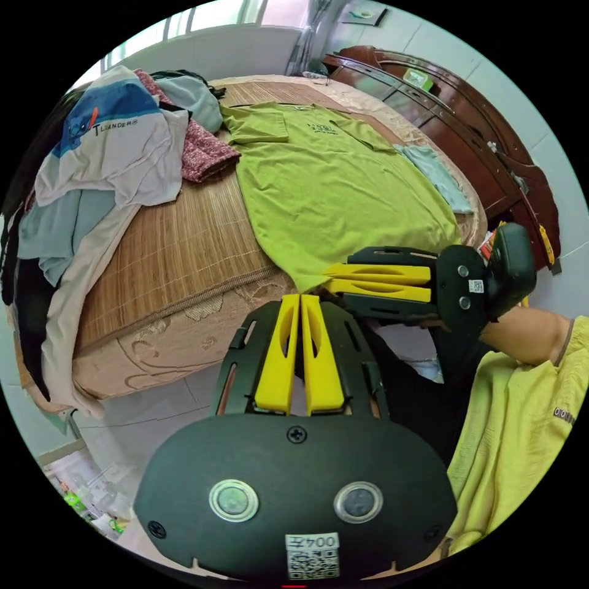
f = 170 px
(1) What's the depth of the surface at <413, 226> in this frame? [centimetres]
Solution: Approximately 43.5 cm.
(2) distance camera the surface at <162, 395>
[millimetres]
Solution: Approximately 726 mm.
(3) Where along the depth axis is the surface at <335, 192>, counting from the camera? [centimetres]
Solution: Approximately 40.7 cm.
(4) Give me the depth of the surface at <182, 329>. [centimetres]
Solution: Approximately 27.8 cm.
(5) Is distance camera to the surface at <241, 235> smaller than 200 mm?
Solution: No.
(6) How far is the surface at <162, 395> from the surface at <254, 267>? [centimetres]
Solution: Approximately 101.4 cm.
